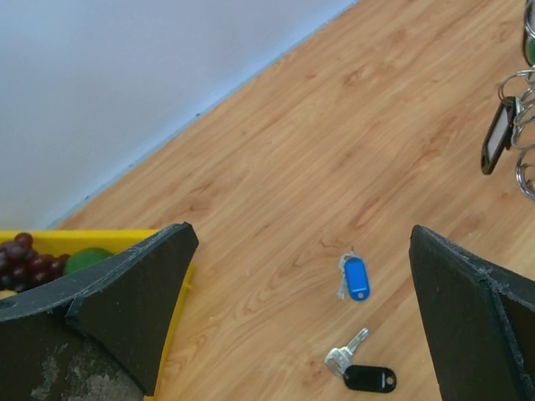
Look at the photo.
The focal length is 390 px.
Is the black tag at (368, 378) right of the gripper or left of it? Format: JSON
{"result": "right"}

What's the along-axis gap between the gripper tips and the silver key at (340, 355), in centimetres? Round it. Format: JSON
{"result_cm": 3}

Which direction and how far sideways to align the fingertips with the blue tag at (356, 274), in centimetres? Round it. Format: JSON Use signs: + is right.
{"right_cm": 6}

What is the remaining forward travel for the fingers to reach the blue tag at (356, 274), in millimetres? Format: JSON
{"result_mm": 110}

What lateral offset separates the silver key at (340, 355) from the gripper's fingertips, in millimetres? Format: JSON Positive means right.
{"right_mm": 39}

